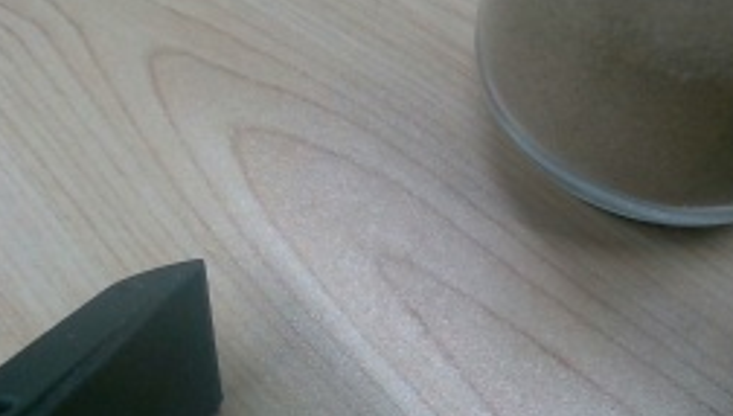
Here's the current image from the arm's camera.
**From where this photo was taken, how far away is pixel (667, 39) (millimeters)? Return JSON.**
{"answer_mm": 75}

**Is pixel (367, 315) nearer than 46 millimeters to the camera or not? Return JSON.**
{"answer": false}

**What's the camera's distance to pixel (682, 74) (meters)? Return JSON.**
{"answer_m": 0.078}

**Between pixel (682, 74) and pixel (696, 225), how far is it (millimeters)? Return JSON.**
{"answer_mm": 33}

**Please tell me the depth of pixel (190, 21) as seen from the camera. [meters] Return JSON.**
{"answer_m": 0.144}

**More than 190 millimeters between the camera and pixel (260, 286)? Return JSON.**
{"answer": false}

